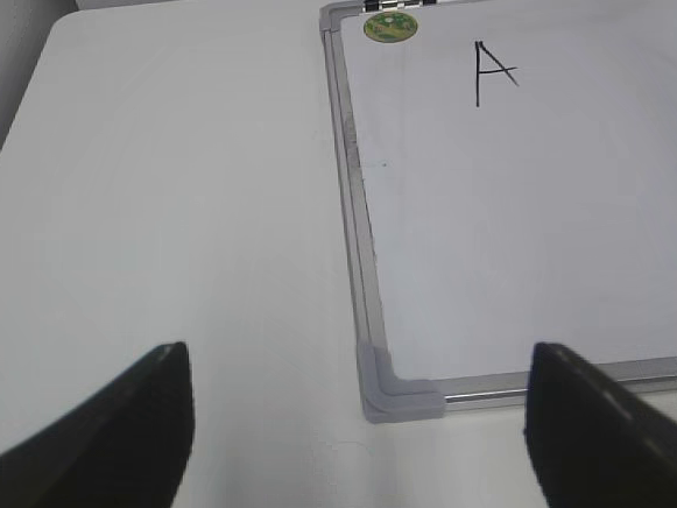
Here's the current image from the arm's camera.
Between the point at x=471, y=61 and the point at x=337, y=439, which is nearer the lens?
point at x=337, y=439

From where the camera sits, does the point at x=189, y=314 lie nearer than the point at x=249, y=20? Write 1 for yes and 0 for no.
1

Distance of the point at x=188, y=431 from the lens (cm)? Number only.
12.0

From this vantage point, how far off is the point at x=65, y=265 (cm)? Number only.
42.8

